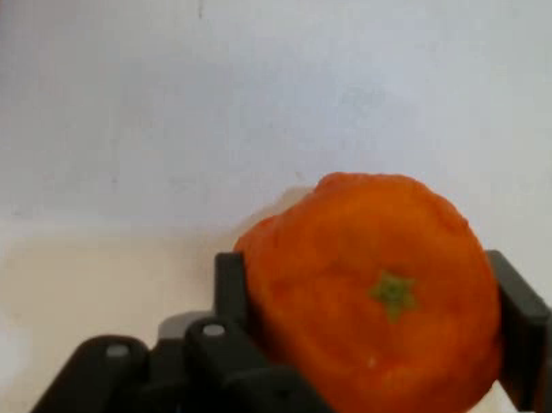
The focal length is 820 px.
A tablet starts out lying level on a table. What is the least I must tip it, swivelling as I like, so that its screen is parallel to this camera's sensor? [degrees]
4 degrees

